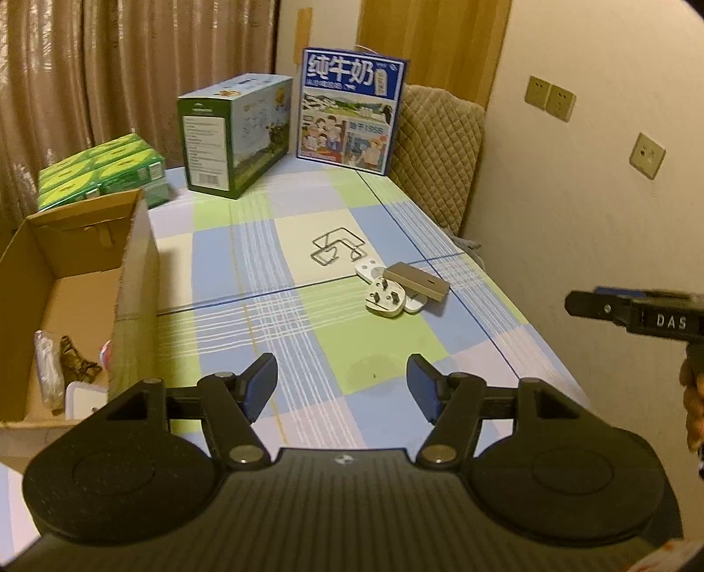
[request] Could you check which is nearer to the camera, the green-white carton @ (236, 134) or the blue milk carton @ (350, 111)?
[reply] green-white carton
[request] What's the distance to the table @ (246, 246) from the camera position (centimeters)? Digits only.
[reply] 51.2
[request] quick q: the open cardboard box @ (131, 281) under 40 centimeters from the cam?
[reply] Yes.
